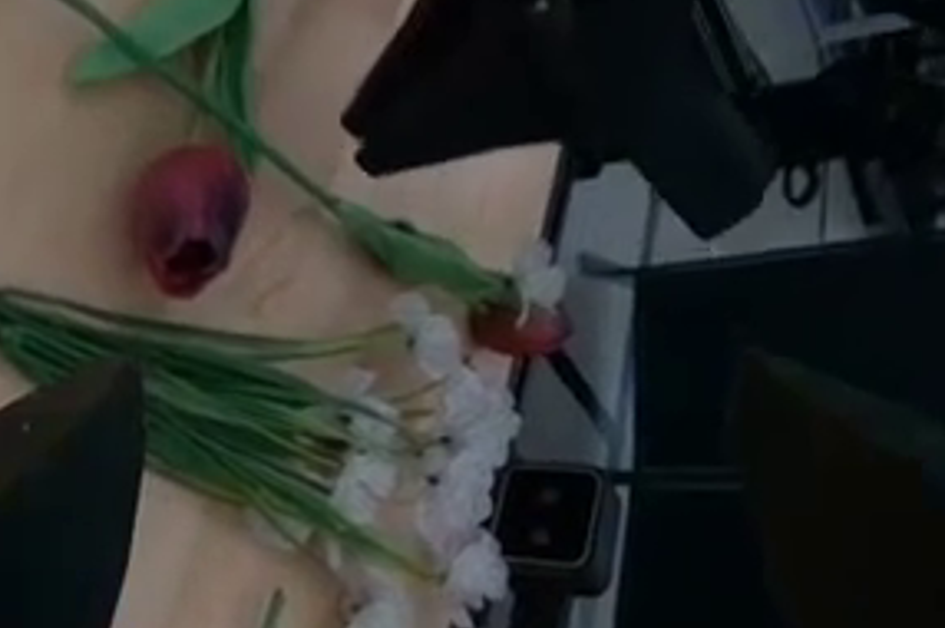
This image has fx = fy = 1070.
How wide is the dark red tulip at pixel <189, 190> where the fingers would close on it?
about 3.3 cm
